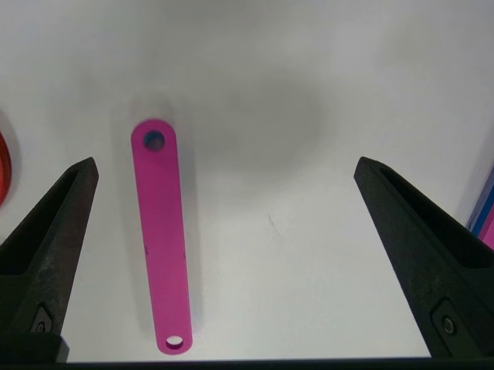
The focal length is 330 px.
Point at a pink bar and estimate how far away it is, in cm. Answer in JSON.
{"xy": [156, 163], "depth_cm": 14.9}
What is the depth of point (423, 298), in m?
0.085
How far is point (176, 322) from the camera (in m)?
0.179
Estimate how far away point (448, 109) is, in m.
0.163
